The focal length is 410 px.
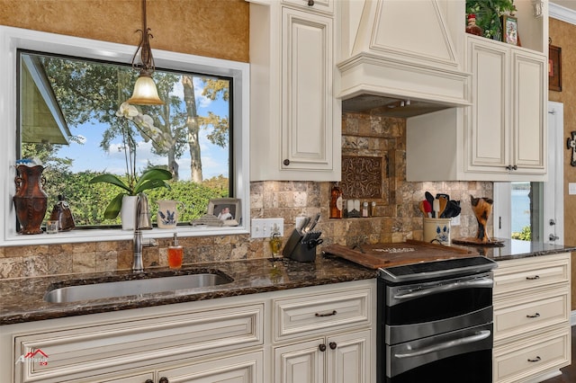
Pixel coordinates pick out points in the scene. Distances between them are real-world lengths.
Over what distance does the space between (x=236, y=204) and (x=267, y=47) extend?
906mm

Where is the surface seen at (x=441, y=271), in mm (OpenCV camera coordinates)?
(793, 416, 2145)

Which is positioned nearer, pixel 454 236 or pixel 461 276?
pixel 461 276

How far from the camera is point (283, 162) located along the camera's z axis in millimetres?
2213

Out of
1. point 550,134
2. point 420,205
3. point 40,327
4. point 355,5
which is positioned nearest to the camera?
point 40,327

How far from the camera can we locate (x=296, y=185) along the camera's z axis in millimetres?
2617

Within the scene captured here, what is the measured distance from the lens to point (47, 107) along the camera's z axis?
2137mm

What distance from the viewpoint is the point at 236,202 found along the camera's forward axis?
2.46 m

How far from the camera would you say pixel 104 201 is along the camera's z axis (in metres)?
2.27

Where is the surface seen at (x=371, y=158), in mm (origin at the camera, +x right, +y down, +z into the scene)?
(595, -235, 2963)

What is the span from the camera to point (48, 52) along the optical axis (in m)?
2.10

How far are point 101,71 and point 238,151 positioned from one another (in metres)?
0.86

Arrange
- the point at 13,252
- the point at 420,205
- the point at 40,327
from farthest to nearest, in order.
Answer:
the point at 420,205 > the point at 13,252 > the point at 40,327

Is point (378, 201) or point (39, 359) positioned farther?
point (378, 201)

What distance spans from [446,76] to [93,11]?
2.00m

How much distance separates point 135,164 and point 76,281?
728mm

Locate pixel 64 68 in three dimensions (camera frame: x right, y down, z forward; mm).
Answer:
(-1176, -646, 2182)

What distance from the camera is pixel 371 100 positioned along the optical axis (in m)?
2.45

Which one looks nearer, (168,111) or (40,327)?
(40,327)

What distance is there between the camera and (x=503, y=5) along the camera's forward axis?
2947 millimetres

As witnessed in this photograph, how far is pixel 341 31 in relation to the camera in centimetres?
240

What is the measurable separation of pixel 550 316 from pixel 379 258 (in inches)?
61.5

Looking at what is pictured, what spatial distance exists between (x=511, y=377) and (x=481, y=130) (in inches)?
63.8
